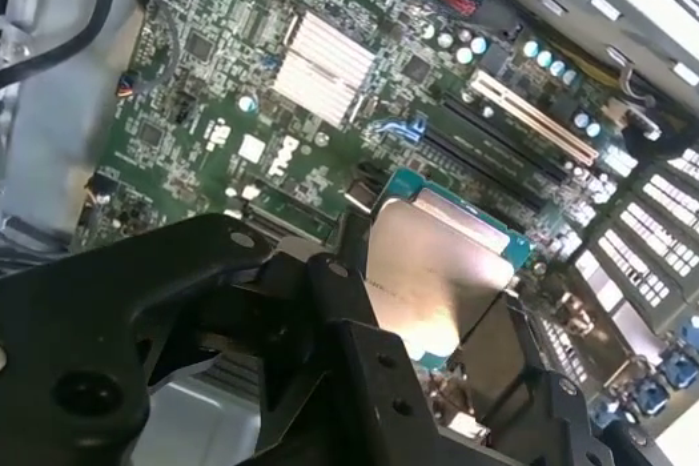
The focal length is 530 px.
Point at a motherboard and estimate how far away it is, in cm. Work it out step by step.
Pixel: (312, 87)
Endpoints: (116, 113), (606, 111)
Apparent span = sqrt((606 - 116)^2 + (113 - 111)^2) = 490 px
Real span ≈ 28.3 cm
Depth = focal length * real span / apparent span = 530 * 28.3 / 490 = 30.6 cm
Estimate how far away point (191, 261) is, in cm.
9.3
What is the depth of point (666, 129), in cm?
26.5
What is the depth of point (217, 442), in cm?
37.2
